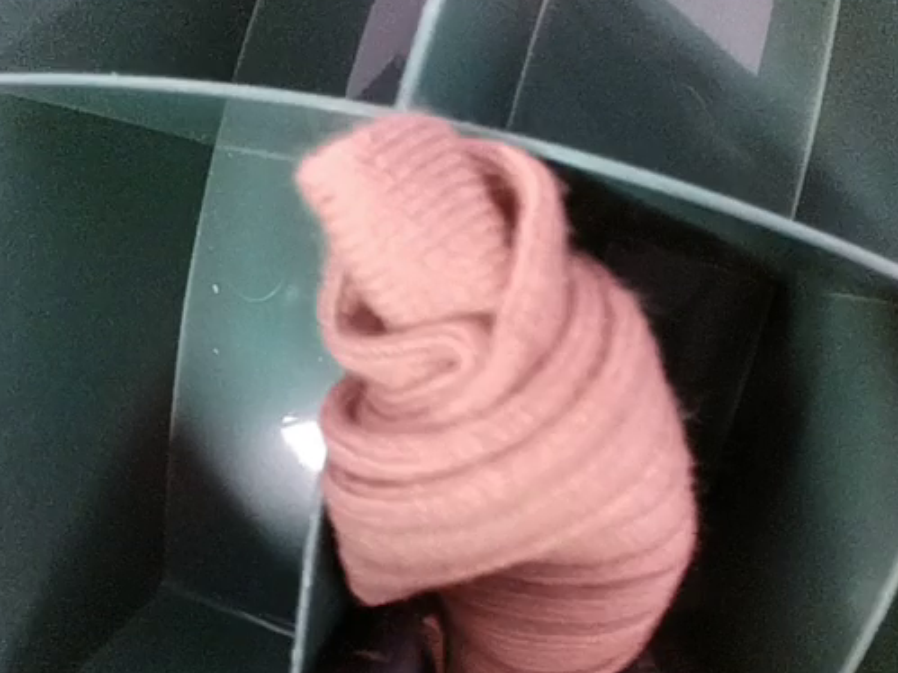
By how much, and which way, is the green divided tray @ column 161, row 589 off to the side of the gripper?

9 centimeters left

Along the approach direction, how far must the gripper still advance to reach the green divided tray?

4 centimeters

